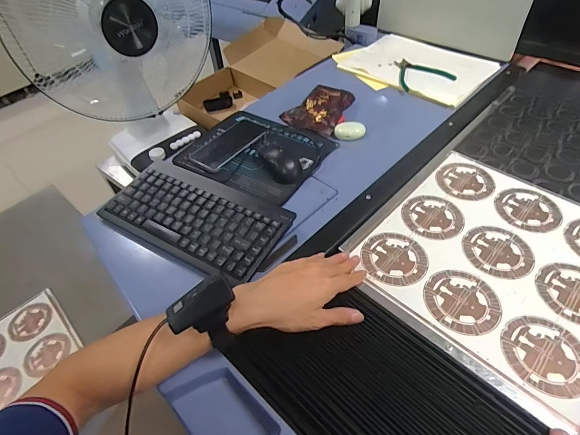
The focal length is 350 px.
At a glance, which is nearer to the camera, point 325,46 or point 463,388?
point 463,388

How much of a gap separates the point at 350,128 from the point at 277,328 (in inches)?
19.04

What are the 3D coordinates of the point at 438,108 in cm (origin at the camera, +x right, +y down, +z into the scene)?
(31.2, -23.0, 74.7)

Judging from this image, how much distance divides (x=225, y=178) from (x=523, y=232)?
1.578 ft

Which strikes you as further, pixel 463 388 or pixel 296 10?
pixel 296 10

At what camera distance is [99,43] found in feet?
3.03

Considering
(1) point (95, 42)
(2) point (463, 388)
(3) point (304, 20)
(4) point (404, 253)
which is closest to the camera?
(2) point (463, 388)

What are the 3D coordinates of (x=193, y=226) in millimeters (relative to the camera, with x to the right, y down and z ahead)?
(-146, 14, 536)

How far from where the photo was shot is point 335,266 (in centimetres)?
48.1

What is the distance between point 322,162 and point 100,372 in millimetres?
462

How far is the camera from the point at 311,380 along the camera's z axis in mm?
408

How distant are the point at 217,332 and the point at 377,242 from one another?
0.879ft

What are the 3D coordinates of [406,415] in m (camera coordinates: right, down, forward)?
(0.124, 0.212, 0.383)

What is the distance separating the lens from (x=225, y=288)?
1.182 feet

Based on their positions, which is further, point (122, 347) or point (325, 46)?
point (325, 46)

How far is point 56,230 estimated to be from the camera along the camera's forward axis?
3.195 feet

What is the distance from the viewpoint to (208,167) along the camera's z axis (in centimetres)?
65.8

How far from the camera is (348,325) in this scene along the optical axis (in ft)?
1.40

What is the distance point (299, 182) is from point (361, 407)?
0.36m

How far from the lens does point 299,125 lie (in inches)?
29.85

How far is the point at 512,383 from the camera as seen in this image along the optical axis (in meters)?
0.39

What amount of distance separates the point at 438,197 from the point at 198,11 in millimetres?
795

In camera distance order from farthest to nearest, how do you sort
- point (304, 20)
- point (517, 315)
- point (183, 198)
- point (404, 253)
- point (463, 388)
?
point (304, 20), point (183, 198), point (404, 253), point (517, 315), point (463, 388)
